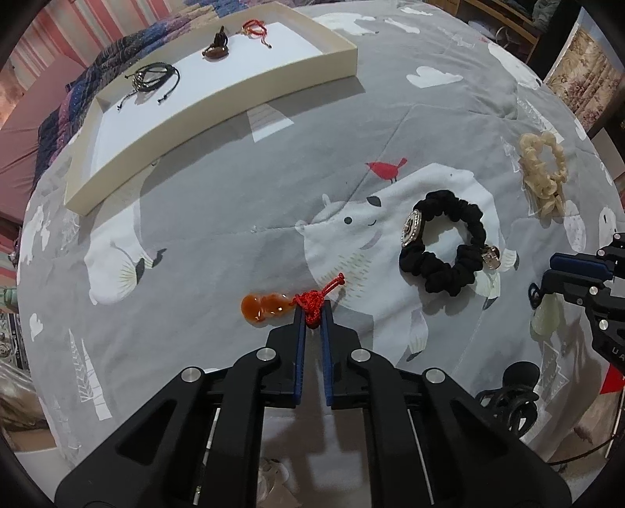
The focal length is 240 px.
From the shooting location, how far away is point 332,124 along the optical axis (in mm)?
173

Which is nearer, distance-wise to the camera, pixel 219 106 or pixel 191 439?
pixel 191 439

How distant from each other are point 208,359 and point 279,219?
0.102 metres

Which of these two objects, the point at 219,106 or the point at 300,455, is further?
the point at 219,106

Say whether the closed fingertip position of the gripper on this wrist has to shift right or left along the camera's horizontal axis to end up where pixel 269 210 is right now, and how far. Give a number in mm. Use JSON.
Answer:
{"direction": "left", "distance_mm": 28}

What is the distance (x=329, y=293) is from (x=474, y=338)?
10.2 cm

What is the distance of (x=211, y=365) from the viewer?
0.432ft

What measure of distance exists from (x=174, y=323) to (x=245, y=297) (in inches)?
2.30

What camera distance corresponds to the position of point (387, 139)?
0.166 meters

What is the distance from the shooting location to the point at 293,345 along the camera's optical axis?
0.264 feet

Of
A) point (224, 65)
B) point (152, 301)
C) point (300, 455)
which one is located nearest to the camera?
point (300, 455)

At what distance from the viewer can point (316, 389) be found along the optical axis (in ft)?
0.408

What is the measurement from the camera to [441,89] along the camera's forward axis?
0.596 feet

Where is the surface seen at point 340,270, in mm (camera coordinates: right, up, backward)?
(17, -13, -141)

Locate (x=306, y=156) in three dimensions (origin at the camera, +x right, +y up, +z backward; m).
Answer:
(-0.005, 0.067, -0.166)

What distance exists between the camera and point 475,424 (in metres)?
0.041

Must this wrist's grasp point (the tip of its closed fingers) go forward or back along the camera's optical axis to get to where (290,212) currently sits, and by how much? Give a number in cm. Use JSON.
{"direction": "forward", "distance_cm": 2.3}

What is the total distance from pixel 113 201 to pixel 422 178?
276 mm

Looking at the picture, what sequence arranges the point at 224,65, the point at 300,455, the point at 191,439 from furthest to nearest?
the point at 224,65, the point at 300,455, the point at 191,439

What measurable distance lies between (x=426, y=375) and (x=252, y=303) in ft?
0.341

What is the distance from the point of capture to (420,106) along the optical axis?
0.175 meters

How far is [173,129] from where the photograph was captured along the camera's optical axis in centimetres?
16.2

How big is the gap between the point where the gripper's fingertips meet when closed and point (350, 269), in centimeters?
3.4

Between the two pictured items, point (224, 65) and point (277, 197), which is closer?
point (277, 197)

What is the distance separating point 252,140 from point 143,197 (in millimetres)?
109

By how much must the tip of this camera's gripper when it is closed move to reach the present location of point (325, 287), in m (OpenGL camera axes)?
(0.008, 0.013, -0.005)

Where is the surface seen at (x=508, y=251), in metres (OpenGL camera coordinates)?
(0.145, -0.002, -0.136)
